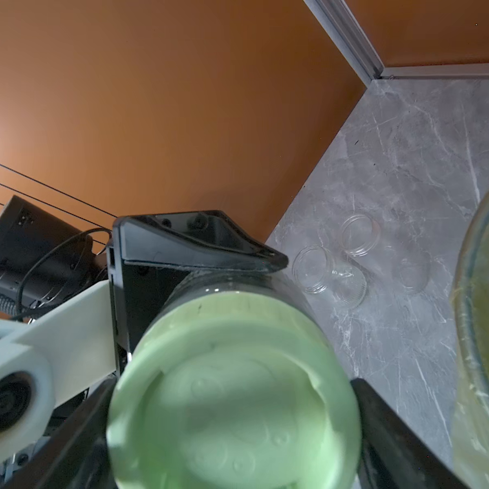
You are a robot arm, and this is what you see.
How far is the fingertip position from the pale green lid near column 233, row 406 (centimetres)? Tell me briefly. -> 0.8 cm, roughly.
